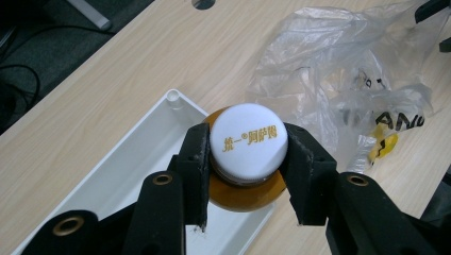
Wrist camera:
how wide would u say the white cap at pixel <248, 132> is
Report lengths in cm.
3.0 cm
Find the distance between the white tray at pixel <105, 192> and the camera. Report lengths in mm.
340 mm
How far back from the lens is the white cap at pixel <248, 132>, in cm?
9.2 cm
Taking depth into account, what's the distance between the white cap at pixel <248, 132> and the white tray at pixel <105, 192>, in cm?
32.4 cm
